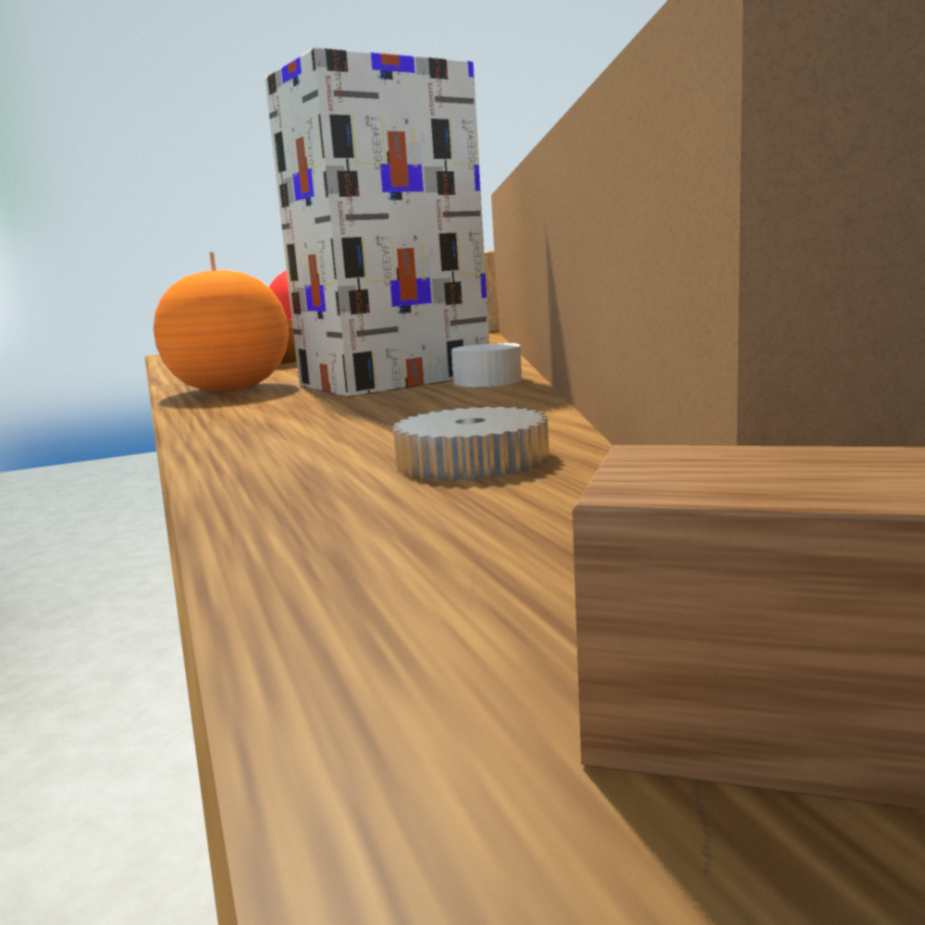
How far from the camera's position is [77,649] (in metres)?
2.185

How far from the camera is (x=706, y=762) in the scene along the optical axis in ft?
0.335

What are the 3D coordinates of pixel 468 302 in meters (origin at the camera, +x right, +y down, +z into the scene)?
(0.003, -0.089, 0.463)

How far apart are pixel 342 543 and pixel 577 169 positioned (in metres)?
0.186

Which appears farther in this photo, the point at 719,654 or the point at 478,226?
the point at 478,226

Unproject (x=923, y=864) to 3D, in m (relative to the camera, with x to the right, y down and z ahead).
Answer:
(0.049, 0.043, 0.088)

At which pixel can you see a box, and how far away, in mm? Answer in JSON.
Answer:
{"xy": [379, 216], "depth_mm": 424}

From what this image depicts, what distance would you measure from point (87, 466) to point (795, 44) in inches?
185.90

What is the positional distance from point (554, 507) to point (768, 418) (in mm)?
70

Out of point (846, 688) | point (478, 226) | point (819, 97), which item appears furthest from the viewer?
point (478, 226)

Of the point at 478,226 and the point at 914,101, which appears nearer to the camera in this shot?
the point at 914,101

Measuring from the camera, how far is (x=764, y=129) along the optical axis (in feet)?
0.497

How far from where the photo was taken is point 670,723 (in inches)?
4.03

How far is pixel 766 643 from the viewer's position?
9.6 cm

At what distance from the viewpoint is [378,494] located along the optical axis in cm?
24.4

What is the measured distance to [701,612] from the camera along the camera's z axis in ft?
0.320

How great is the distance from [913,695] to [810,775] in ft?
0.051

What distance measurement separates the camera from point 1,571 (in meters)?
2.840
